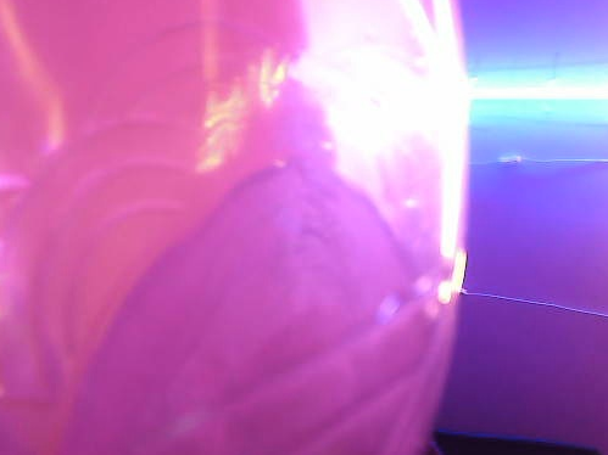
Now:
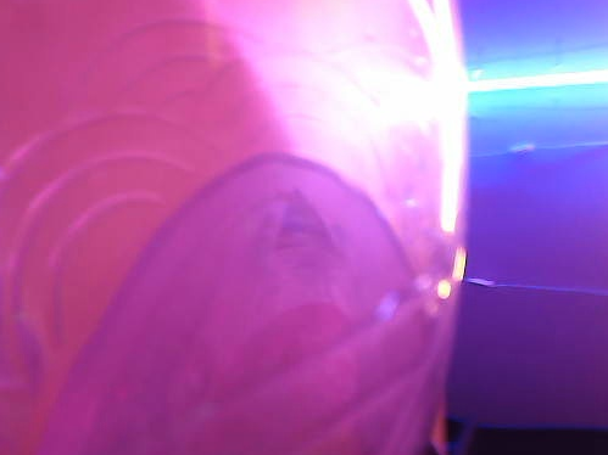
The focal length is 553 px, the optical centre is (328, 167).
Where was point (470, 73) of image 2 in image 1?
[469, 80]
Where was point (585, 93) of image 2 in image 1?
[578, 108]
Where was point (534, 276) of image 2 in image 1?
[515, 288]
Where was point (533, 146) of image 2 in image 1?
[523, 158]
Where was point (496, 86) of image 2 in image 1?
[491, 96]
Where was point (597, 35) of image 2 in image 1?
[594, 52]
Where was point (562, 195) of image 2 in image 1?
[549, 209]
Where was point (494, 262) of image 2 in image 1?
[481, 271]
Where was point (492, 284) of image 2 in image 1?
[474, 293]
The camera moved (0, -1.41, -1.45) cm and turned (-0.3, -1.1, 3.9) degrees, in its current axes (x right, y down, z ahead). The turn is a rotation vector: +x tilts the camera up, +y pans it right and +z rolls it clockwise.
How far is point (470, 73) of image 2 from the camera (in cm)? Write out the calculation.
In image 1: (469, 80)
Lens distortion: small
With the camera's turn undone = (469, 80) rotated by (0.3, 1.1, -3.9) degrees = (474, 67)
Shift in y = 67 - 73 = -6 px, too small to triangulate
Depth by eye ≈ 175.9 cm
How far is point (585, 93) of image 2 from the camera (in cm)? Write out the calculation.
In image 1: (578, 108)
Lens distortion: small
With the camera's turn undone = (578, 108) rotated by (0.3, 1.1, -3.9) degrees = (586, 87)
Shift in y = 87 - 93 = -6 px, too small to triangulate
Depth by eye ≈ 161.8 cm
